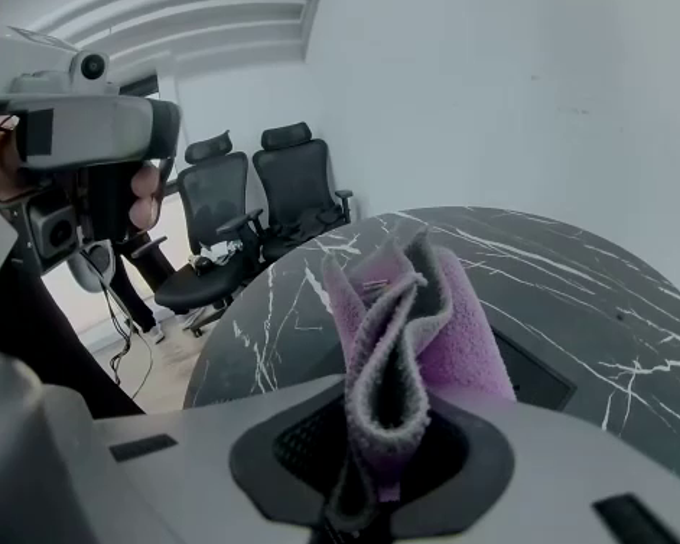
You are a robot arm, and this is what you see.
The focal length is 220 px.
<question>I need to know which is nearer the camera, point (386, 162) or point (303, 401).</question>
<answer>Point (303, 401).</answer>
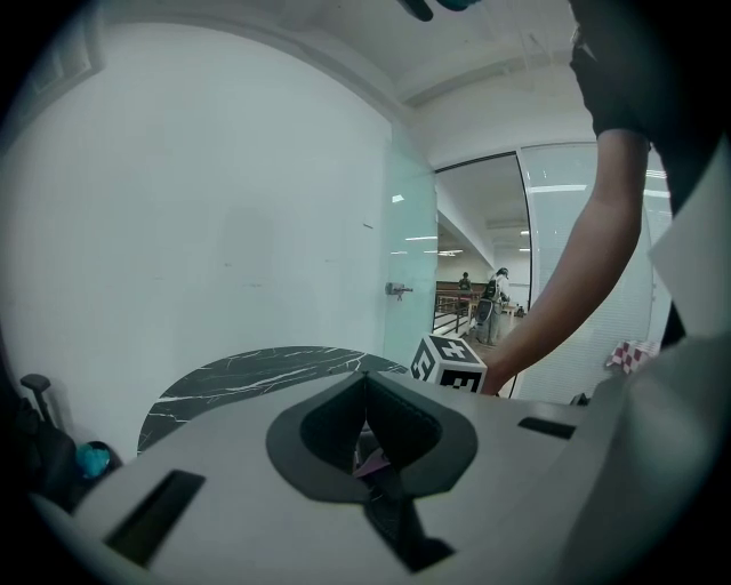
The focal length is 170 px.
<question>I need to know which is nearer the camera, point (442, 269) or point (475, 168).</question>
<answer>Point (475, 168).</answer>
